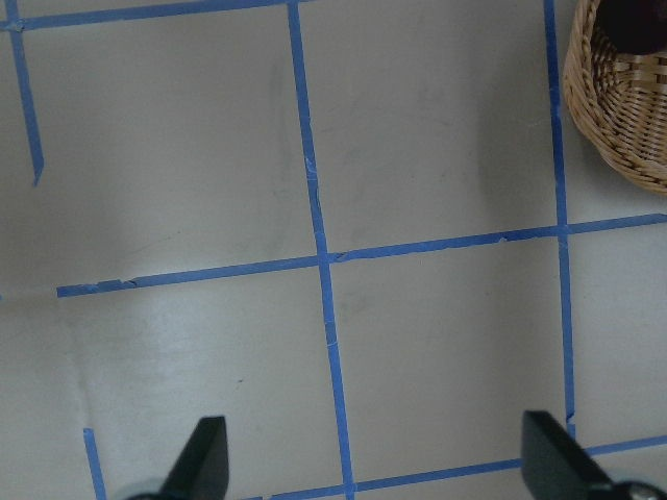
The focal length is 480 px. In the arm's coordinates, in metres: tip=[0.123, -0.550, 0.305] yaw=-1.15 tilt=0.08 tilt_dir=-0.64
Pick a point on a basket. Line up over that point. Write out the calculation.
Basket: pixel (615, 91)
Going straight down, the gripper lands at: (328, 291)
Error right in the picture ~ 0.268 m
Error up in the picture ~ 0.182 m
Picture right, in the arm's axes = (cos(yaw), sin(yaw)) = (cos(-1.15), sin(-1.15)) = (0.408, -0.913)
Picture up, in the arm's axes = (-sin(yaw), cos(yaw)) = (0.913, 0.408)
Move = error right * picture right + error up * picture up = 0.268 * (0.408, -0.913) + 0.182 * (0.913, 0.408) = (0.276, -0.170) m
New position = tip + move = (0.123, -0.550) + (0.276, -0.170) = (0.399, -0.720) m
Length of the move = sqrt(0.276**2 + (-0.170)**2) = 0.324 m
Lined up before moving (within 0.02 m)? 0.324 >= 0.02, so no
